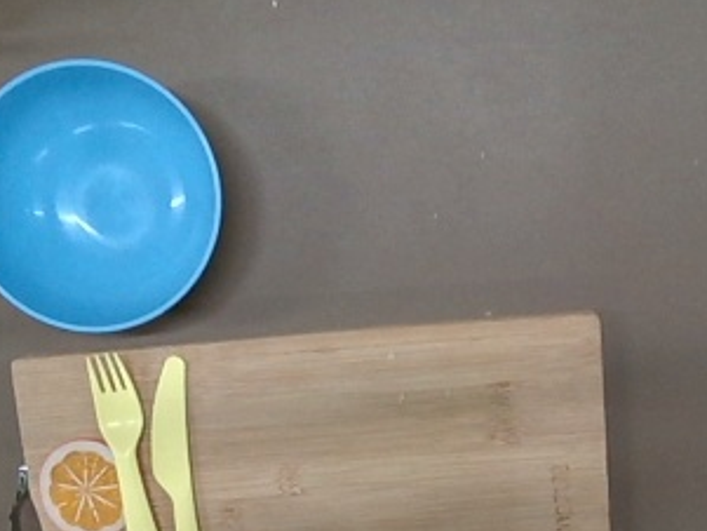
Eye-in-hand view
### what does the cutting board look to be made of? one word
Wood

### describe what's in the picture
A blue bowl sits on a grey-brown surface near a wooden board with a yellow fork, a yellow knife and an orange citrus slice on it.

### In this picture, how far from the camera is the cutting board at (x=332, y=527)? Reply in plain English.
From where the picture was taken, the cutting board at (x=332, y=527) is about 507 millimetres away.

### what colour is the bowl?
The bowl is blue.

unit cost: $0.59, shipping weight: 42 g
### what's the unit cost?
The unit cost is $0.59.

